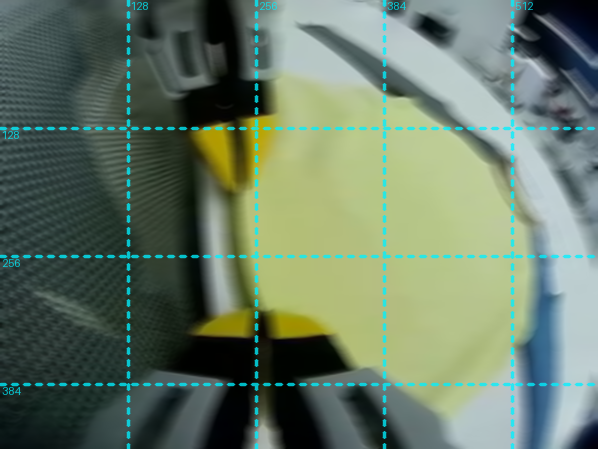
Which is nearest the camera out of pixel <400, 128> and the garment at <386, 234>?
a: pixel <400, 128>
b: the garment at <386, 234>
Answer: b
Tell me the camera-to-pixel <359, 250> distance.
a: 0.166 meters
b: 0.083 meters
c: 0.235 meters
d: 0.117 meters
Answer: a
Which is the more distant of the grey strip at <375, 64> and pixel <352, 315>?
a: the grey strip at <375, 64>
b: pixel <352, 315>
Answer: a
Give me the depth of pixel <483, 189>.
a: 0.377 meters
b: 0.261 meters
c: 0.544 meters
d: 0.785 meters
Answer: b
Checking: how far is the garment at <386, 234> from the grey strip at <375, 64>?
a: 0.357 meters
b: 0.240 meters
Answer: a
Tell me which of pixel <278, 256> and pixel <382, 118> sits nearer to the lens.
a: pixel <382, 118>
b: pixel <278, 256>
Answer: b
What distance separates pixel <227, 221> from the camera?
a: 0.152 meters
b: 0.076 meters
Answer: a
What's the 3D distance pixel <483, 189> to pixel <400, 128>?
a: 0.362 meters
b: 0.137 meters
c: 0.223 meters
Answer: b
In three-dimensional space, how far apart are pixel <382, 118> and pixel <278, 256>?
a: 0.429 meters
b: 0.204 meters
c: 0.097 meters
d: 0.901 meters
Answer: b
